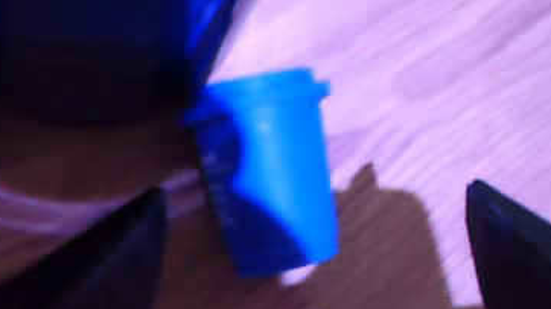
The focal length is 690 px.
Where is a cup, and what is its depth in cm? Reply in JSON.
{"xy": [259, 137], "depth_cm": 14.7}
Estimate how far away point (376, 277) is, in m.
0.174
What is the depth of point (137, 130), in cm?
17.1
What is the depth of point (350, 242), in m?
0.175
